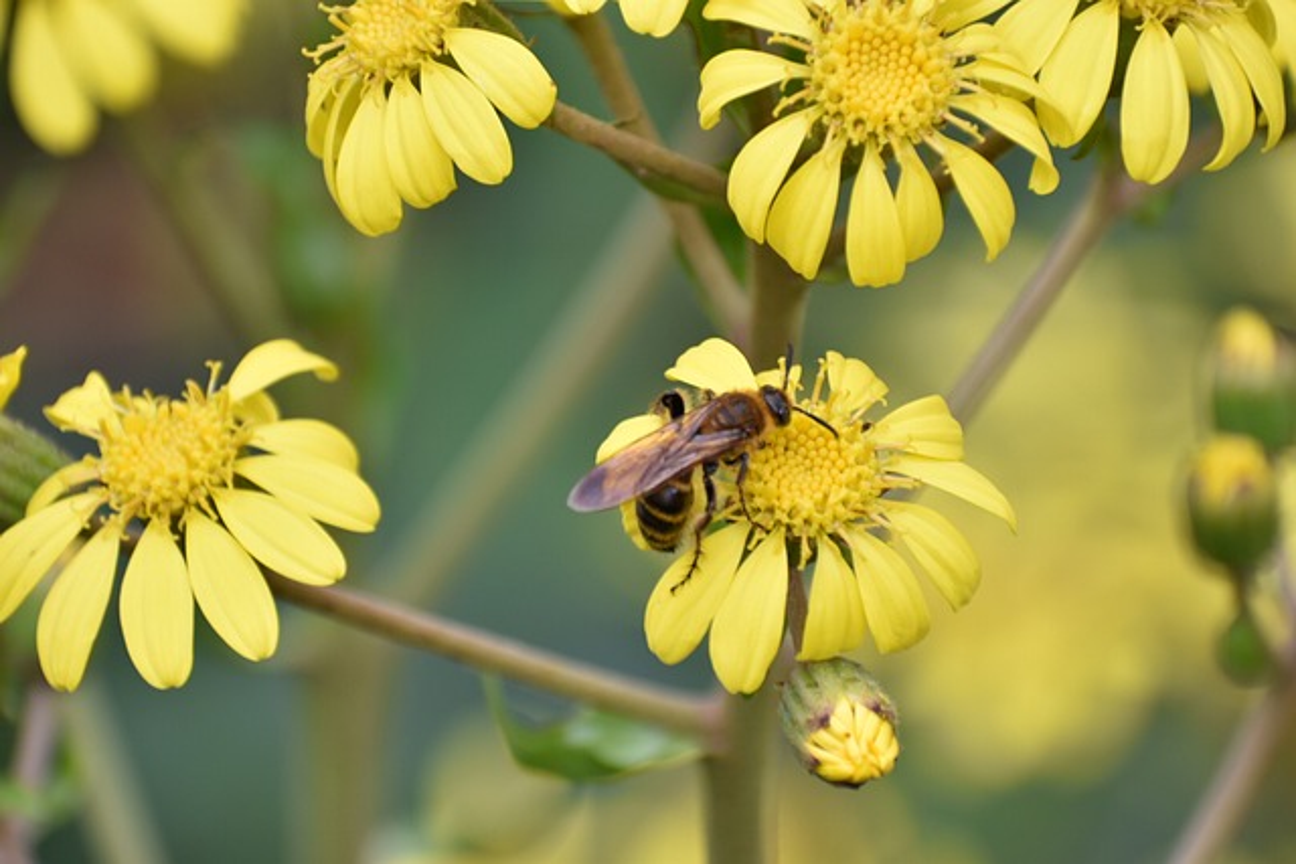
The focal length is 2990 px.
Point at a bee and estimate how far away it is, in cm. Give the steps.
Position in the image: (679, 462)
Endpoints: (578, 510), (786, 393)
Size in pixels = sqrt((786 - 578)**2 + (510 - 393)**2) = 239 px
Actual size ~ 2.3 cm
Distance from the camera = focal length * actual size / size in pixels = 2990 * 2.3 / 239 = 28.8 cm
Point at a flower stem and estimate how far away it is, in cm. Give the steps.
Position in the image: (503, 658)
Endpoints: (268, 577), (705, 723)
Size in pixels = sqrt((705 - 268)**2 + (723 - 577)**2) = 461 px
Actual size ~ 4.6 cm
Distance from the camera = focal length * actual size / size in pixels = 2990 * 4.6 / 461 = 29.8 cm
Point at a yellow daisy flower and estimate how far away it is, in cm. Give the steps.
Position in the image: (815, 521)
Endpoints: (653, 650), (948, 415)
Size in pixels = sqrt((948 - 653)**2 + (650 - 415)**2) = 377 px
Actual size ~ 3.5 cm
Distance from the camera = focal length * actual size / size in pixels = 2990 * 3.5 / 377 = 27.8 cm
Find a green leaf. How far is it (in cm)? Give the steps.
Position in the image: (588, 741)
Endpoints: (501, 729), (695, 757)
Size in pixels = sqrt((695 - 501)**2 + (757 - 729)**2) = 196 px
Actual size ~ 2.1 cm
Distance from the camera = focal length * actual size / size in pixels = 2990 * 2.1 / 196 = 32.0 cm
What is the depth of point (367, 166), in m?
0.285
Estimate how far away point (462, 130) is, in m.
0.281
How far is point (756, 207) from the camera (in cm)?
27.4
